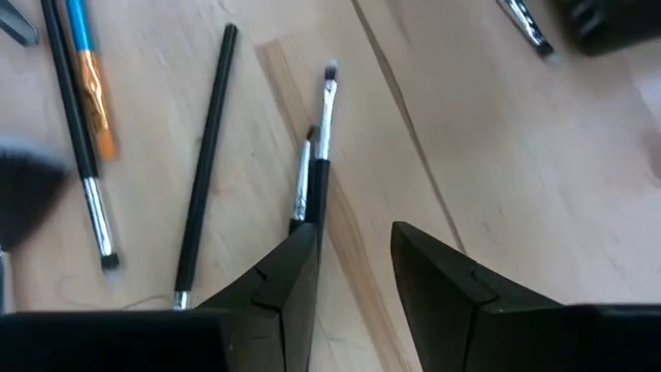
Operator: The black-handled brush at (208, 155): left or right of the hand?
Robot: left
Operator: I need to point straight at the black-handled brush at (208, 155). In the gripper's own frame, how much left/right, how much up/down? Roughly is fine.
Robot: 0.06 meters to the left, 0.02 meters up
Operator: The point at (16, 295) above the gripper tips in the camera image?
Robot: no
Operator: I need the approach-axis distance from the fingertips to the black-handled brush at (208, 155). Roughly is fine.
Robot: 0.03 meters
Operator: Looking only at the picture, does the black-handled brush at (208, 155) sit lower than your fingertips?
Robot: no
